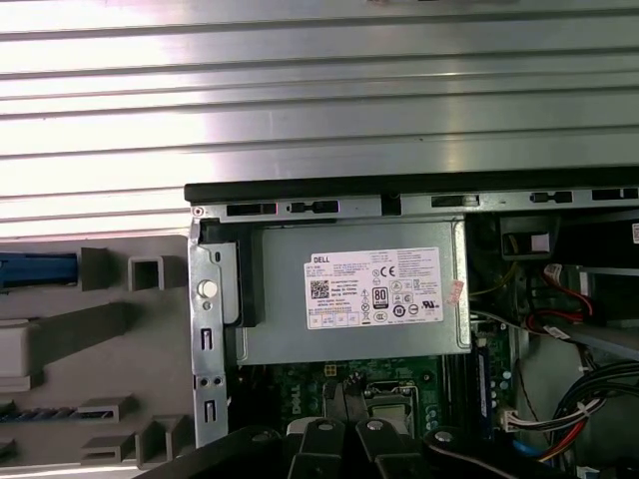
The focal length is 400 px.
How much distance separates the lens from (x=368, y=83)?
388 millimetres

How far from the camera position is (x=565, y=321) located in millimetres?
314

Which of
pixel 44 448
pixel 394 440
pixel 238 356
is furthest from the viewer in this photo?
pixel 44 448

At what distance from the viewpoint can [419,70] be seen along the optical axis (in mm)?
390

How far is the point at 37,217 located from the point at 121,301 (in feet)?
0.388

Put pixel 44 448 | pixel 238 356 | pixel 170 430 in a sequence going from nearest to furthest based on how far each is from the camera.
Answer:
pixel 238 356
pixel 170 430
pixel 44 448

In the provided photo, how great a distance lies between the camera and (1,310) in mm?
365

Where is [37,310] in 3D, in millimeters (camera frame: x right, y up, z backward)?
(-266, -63, -367)

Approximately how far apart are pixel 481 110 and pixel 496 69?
45mm

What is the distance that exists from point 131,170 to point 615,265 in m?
0.407

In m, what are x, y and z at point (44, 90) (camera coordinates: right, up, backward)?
(-0.269, 0.150, -0.381)

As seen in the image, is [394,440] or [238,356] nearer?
[394,440]

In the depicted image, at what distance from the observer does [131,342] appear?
37.0 cm

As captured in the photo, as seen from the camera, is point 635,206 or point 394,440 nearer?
point 394,440

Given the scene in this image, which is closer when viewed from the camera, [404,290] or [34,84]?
[404,290]

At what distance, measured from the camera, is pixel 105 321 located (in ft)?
1.104

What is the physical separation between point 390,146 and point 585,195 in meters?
0.198

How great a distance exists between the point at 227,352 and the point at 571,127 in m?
0.391

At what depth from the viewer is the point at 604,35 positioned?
1.294 ft

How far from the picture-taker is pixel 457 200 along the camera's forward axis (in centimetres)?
21.7

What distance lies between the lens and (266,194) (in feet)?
0.697

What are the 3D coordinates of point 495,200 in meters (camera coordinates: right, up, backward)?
(0.097, 0.024, -0.217)

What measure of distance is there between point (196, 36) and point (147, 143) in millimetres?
116
